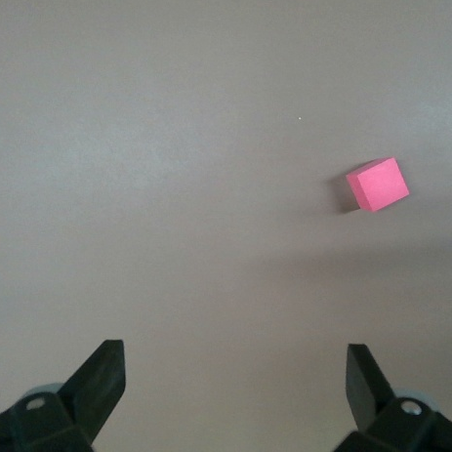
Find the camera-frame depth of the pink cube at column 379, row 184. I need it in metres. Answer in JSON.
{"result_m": 0.539}
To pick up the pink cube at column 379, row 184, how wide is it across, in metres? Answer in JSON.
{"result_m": 0.072}
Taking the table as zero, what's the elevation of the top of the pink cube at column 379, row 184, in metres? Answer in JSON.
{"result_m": 0.060}
